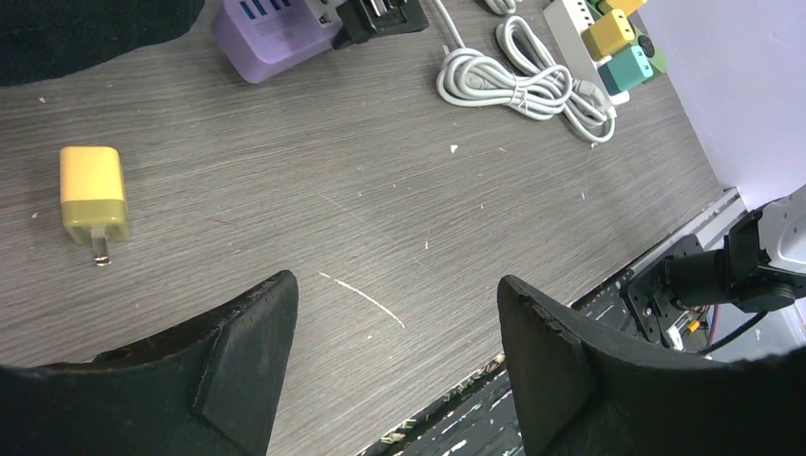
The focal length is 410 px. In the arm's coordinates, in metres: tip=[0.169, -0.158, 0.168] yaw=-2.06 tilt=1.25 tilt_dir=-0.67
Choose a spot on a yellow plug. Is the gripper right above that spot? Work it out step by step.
Yellow plug: at (93, 192)
Where the gripper would land: (287, 322)
Gap right in the picture ≈ -0.117 m
Gap up in the picture ≈ 0.056 m
Picture right, in the arm's axes = (cos(yaw), sin(yaw)) = (cos(-2.06), sin(-2.06)) = (-0.470, -0.883)
Picture up, in the arm's axes = (-sin(yaw), cos(yaw)) = (0.883, -0.470)
Move = gap right * picture right + gap up * picture up = -0.117 * (-0.470, -0.883) + 0.056 * (0.883, -0.470) = (0.104, 0.077) m
New position = tip + move = (0.169, -0.158) + (0.104, 0.077) = (0.273, -0.081) m
Distance to move = sqrt(0.104^2 + 0.077^2) = 0.129 m
Lined up (within 0.02 m)? 0.129 >= 0.02, so no
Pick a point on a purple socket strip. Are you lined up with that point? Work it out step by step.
Purple socket strip: at (270, 32)
Where the gripper would land: (287, 322)
Gap right in the picture ≈ -0.043 m
Gap up in the picture ≈ 0.181 m
Picture right, in the arm's axes = (cos(yaw), sin(yaw)) = (cos(-2.06), sin(-2.06)) = (-0.470, -0.883)
Picture up, in the arm's axes = (-sin(yaw), cos(yaw)) = (0.883, -0.470)
Move = gap right * picture right + gap up * picture up = -0.043 * (-0.470, -0.883) + 0.181 * (0.883, -0.470) = (0.180, -0.047) m
New position = tip + move = (0.169, -0.158) + (0.180, -0.047) = (0.349, -0.205) m
Distance to move = sqrt(0.180^2 + (-0.047)^2) = 0.186 m
Lined up (within 0.02 m)? 0.186 >= 0.02, so no
